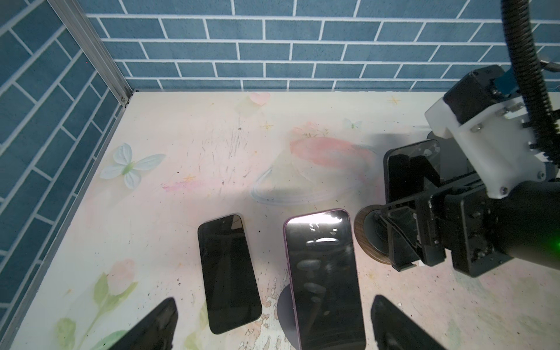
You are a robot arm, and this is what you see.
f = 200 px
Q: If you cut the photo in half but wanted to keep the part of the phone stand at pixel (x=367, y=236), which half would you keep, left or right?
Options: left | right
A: right
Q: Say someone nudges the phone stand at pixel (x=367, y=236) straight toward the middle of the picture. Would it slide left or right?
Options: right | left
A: left
